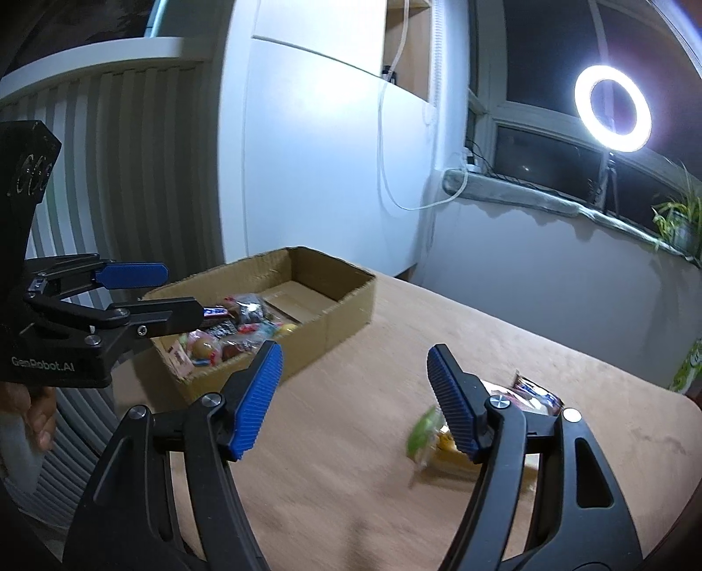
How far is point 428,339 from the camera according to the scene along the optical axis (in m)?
0.326

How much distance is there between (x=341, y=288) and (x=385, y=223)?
326 mm

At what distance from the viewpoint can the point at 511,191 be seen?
2.071 feet

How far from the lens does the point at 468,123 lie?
3.620 ft

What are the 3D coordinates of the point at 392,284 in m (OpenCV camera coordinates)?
(0.066, 0.011, 0.452)

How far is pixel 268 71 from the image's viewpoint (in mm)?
278

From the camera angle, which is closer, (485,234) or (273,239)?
(273,239)

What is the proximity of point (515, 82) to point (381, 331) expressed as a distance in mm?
1529

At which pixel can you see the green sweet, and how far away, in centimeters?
[423, 432], 18.6 centimeters

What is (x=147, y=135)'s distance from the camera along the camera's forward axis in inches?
10.84

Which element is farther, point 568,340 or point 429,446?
point 568,340

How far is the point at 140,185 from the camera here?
29.9 cm

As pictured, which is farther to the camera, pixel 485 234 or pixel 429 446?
pixel 485 234

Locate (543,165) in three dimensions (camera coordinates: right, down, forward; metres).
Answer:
(1.018, -0.596, 1.081)

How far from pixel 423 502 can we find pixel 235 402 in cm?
16.8

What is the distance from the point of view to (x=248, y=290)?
14.62 inches

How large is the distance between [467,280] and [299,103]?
0.686m

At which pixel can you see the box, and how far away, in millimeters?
(342, 302), 277 millimeters

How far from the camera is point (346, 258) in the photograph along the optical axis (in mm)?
578
